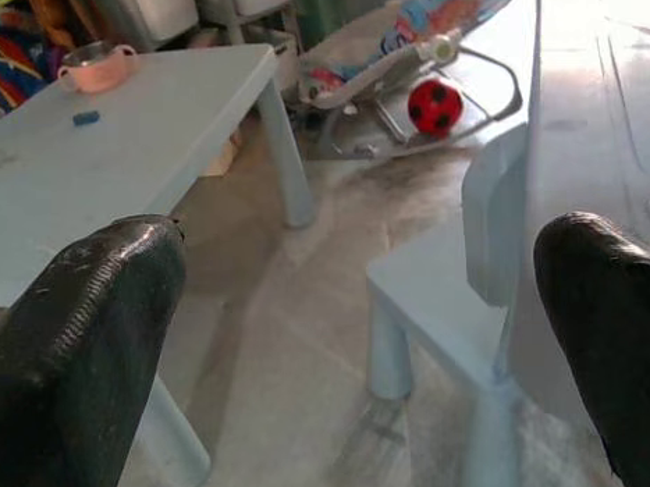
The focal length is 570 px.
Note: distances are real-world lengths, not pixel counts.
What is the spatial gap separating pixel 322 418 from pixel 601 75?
85.3 centimetres

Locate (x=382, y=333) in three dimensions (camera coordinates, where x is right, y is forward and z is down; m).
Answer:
(0.089, 0.904, 0.141)

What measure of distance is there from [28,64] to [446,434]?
1.193 metres

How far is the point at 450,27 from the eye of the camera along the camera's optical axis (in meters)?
1.541

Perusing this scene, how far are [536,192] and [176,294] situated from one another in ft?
0.390

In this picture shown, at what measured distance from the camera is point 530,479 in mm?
863

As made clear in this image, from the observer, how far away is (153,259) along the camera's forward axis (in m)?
0.086

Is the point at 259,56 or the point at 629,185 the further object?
the point at 259,56

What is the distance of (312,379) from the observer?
3.460 ft

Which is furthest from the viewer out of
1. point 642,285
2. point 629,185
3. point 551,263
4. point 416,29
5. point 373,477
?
point 416,29

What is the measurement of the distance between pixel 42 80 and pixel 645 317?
145.2 centimetres

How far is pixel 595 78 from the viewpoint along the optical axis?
22.9cm

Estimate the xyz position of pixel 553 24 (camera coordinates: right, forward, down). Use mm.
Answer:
(117, 283, -112)

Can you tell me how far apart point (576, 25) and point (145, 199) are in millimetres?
641

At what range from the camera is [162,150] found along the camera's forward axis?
34.77 inches

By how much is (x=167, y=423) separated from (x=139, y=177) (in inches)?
14.31

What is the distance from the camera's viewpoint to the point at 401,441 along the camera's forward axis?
93.8cm

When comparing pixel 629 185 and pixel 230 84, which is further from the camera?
pixel 230 84

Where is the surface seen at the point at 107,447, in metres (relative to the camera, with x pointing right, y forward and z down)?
(-0.027, 0.073, 0.026)

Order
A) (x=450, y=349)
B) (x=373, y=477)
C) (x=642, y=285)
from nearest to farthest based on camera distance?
(x=642, y=285), (x=450, y=349), (x=373, y=477)

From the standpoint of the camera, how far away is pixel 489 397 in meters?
0.670

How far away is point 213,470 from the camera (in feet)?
3.121

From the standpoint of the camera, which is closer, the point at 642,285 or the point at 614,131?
the point at 642,285
